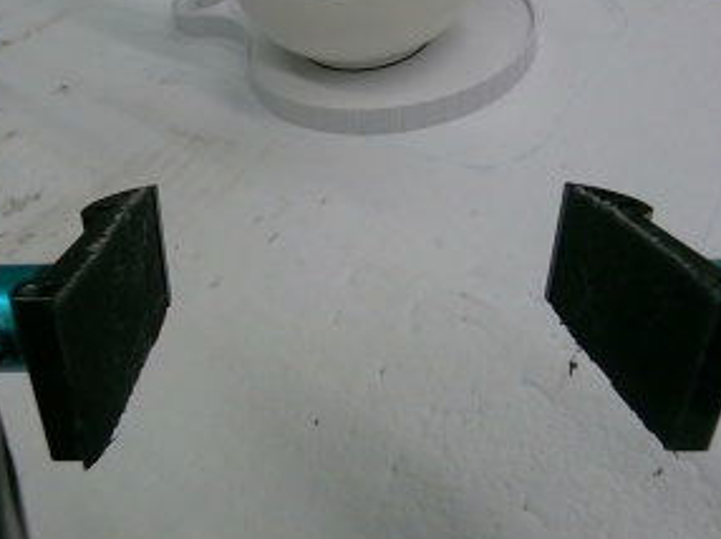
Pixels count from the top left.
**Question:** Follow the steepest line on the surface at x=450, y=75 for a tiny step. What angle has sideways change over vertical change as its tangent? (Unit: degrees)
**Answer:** 89

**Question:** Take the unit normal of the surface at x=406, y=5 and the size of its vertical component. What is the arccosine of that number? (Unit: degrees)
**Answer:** 73

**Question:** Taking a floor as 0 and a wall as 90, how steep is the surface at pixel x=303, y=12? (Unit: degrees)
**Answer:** 75

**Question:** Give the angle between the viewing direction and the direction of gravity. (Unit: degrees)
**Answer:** 40

